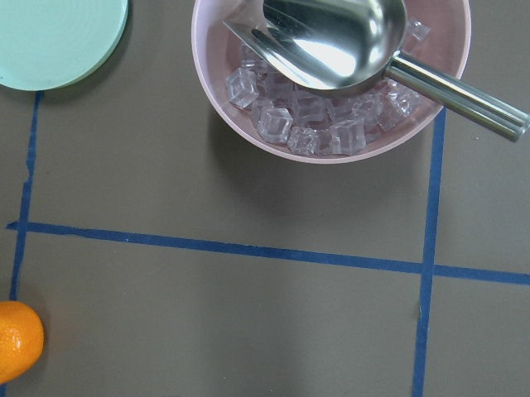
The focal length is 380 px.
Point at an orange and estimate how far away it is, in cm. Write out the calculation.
Location: (21, 326)
Edges: (21, 303), (21, 373)
Span in the image = 373 - 303 = 70 px
Physical span: about 6.3 cm
Distance = focal length * physical span / span in the image = 380 * 6.3 / 70 = 34.2 cm
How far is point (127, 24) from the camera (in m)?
0.395
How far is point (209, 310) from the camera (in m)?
0.372
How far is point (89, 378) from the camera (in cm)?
37.9
